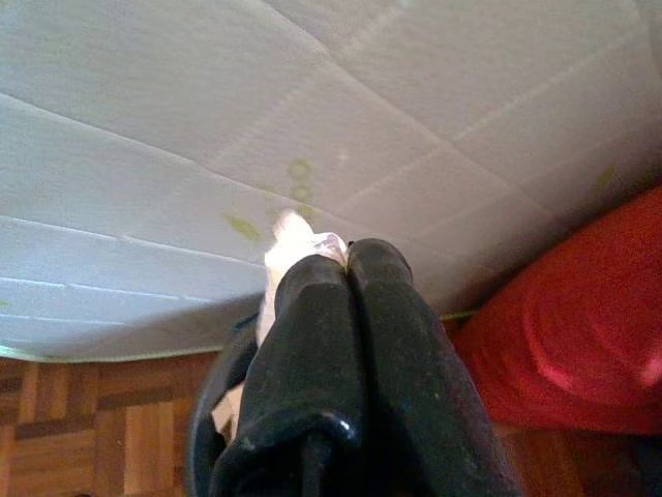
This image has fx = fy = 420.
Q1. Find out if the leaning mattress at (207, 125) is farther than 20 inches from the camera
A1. no

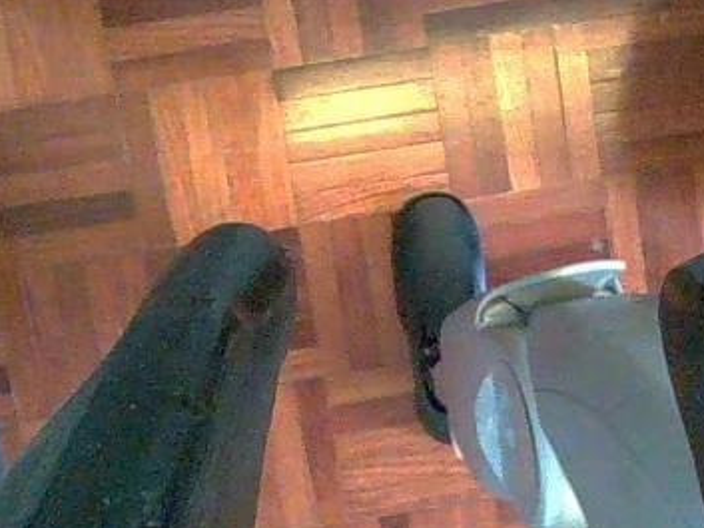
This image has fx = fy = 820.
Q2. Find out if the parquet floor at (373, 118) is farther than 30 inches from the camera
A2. no

